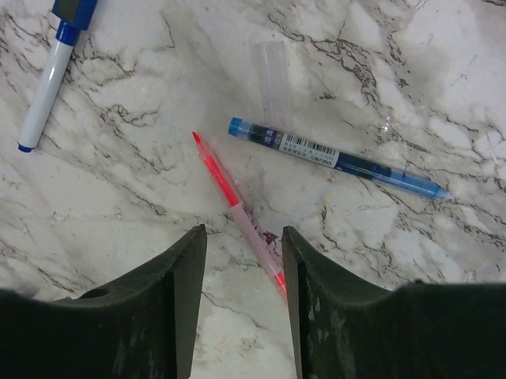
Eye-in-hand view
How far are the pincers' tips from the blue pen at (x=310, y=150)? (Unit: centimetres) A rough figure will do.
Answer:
Approx. 5 centimetres.
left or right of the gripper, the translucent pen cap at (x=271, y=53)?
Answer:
Right.
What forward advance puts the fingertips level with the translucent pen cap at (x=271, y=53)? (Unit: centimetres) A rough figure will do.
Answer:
Approx. 7 centimetres.
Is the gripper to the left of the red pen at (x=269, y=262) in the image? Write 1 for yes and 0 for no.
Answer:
1
